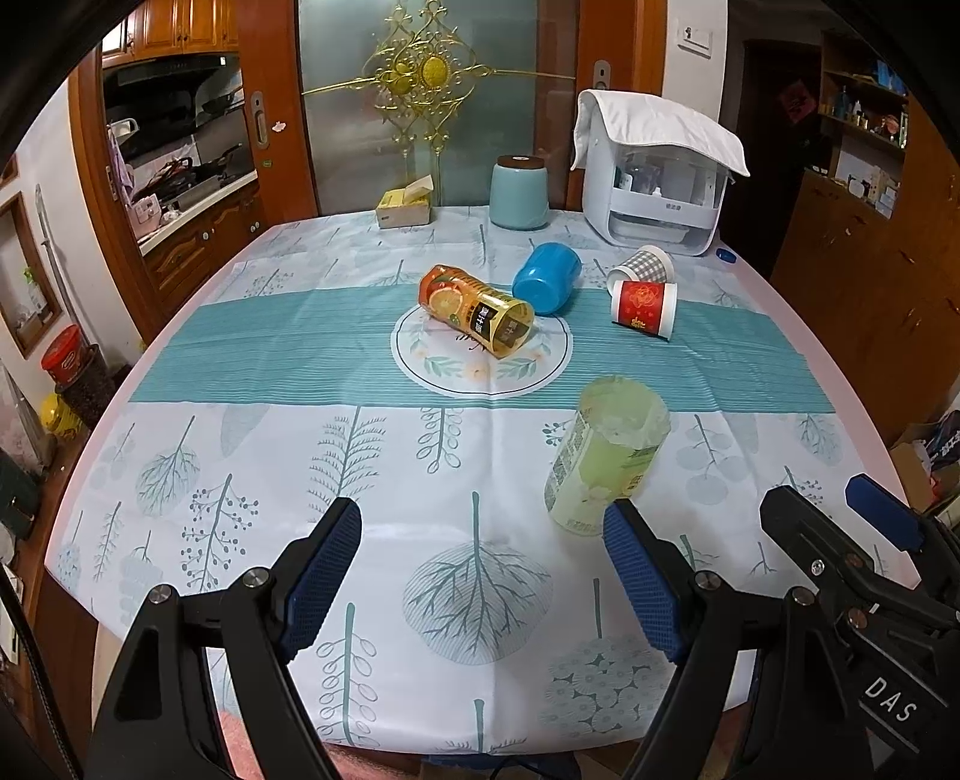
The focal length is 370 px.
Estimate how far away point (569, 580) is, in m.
0.228
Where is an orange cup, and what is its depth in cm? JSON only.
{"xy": [477, 311], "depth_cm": 35.3}
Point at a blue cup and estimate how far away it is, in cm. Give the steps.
Location: (548, 285)
Edge pixels: (525, 261), (571, 294)
Size in the image = sqrt((571 - 525)^2 + (294 - 261)^2) = 57 px
Real size ≈ 6.7 cm
Distance = focal length * real size / size in the image = 370 * 6.7 / 57 = 43.5 cm
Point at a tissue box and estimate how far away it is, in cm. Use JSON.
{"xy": [405, 207], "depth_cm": 61.5}
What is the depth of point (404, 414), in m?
0.329
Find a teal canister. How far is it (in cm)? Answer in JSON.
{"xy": [519, 192], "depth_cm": 57.1}
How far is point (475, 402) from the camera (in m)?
0.338
